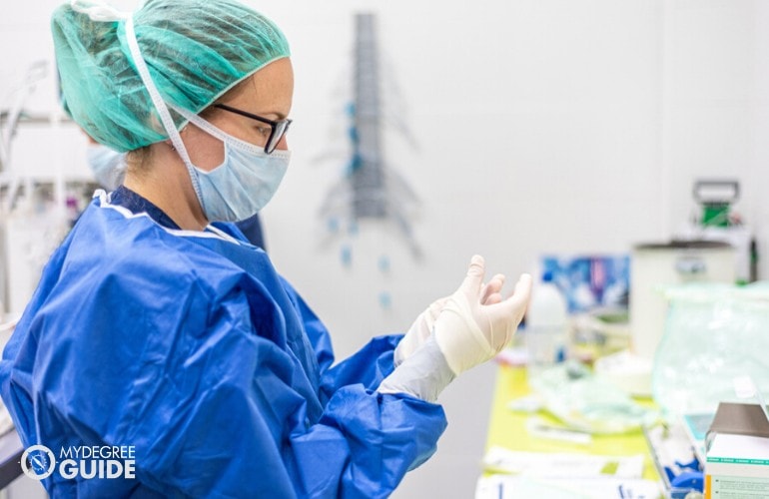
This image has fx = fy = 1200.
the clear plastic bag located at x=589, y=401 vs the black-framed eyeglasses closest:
The black-framed eyeglasses
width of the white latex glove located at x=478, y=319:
0.09 metres
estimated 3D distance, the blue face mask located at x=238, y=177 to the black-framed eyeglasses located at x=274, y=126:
0.08 metres
